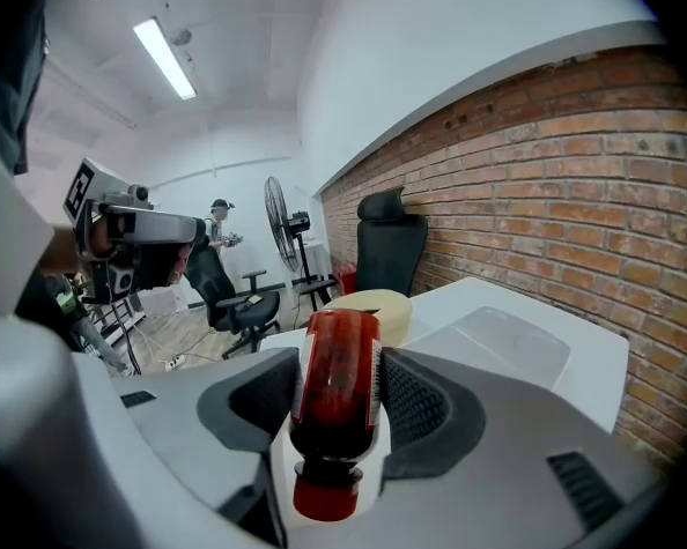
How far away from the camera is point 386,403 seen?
0.082 m

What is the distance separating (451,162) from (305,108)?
2380mm

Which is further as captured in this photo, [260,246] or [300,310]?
[260,246]

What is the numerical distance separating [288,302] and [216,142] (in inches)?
112.02

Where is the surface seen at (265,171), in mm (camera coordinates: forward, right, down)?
(2433, -1255, -1653)

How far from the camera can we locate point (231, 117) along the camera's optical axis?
1.978 metres

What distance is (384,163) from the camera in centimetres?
99.3

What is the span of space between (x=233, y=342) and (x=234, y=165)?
2.604 meters

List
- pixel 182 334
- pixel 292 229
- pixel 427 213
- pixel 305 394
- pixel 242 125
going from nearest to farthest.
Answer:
pixel 305 394, pixel 427 213, pixel 292 229, pixel 182 334, pixel 242 125

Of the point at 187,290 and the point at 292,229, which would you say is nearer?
the point at 292,229

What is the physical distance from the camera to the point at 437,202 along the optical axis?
72.1 cm

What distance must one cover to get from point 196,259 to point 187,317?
6.245 ft

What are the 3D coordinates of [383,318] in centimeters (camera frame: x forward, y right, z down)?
(34.2, 7.9, 8.8)

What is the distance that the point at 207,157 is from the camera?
6.752ft

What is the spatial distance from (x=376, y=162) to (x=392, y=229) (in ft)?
1.830

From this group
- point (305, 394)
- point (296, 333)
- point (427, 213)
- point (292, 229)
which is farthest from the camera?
point (292, 229)

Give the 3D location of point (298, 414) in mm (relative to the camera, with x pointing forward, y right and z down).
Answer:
(76, -23, 73)

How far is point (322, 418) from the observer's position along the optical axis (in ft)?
0.242

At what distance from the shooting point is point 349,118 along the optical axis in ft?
3.130

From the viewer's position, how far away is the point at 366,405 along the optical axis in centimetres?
7.8

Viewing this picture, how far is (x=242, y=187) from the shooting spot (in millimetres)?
2383

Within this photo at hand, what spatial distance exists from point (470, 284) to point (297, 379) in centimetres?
71.2

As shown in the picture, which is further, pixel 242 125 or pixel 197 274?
pixel 242 125
